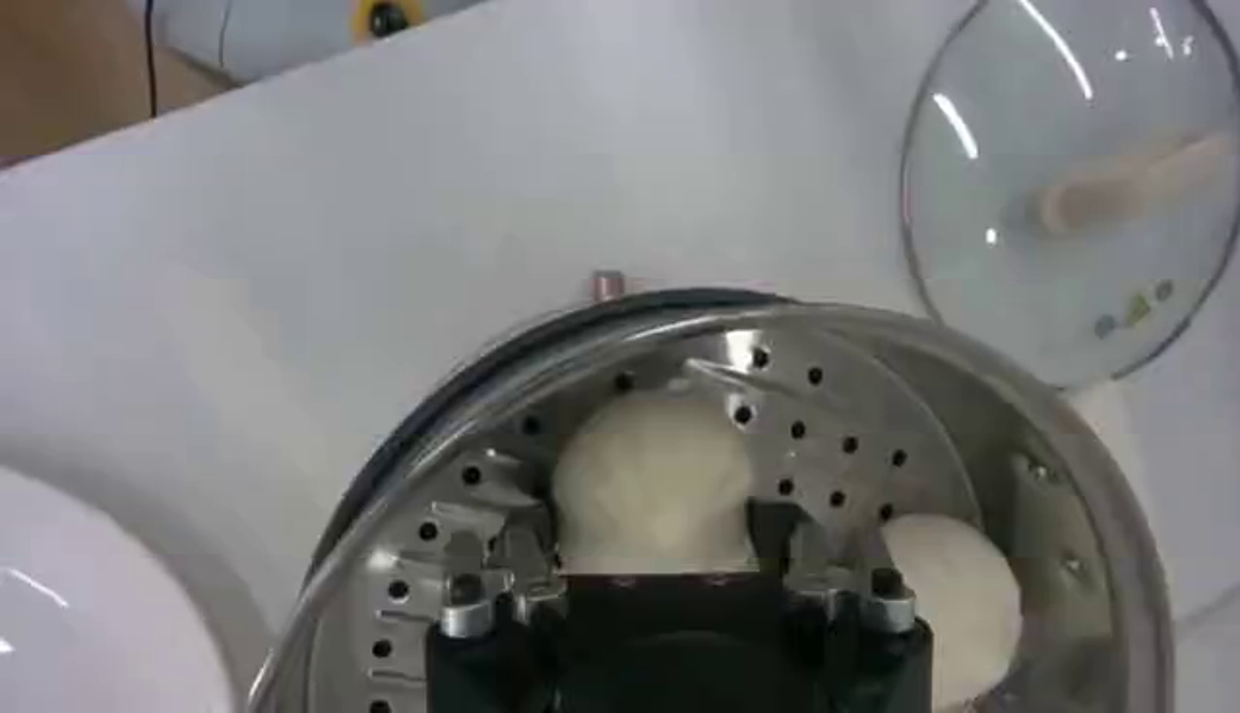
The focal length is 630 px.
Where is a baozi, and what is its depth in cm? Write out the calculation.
Position in the image: (657, 475)
Opposite edges: (552, 486), (750, 478)
Apparent size = sqrt((750 - 552)^2 + (486 - 478)^2) = 198 px
Real size: about 6.2 cm
Depth = focal length * real size / apparent size = 630 * 6.2 / 198 = 19.7 cm
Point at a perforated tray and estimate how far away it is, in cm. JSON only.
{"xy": [853, 415], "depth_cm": 25.5}
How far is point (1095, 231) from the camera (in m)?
0.443
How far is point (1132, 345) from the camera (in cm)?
46.3
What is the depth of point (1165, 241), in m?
0.457
